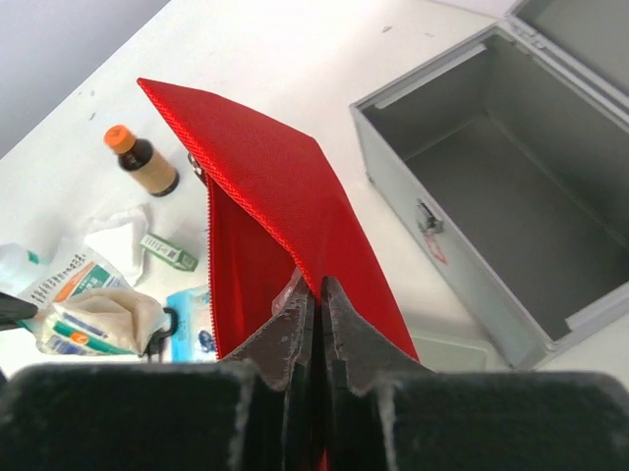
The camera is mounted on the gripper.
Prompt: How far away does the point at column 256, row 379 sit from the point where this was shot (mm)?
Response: 35 millimeters.

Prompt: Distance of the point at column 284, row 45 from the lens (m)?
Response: 0.607 meters.

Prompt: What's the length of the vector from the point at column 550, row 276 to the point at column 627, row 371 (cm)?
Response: 9.4 centimeters.

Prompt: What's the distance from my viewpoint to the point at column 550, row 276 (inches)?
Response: 14.8 inches.

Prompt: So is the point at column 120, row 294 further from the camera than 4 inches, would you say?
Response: Yep.

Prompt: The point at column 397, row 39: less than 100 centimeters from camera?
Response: Yep.

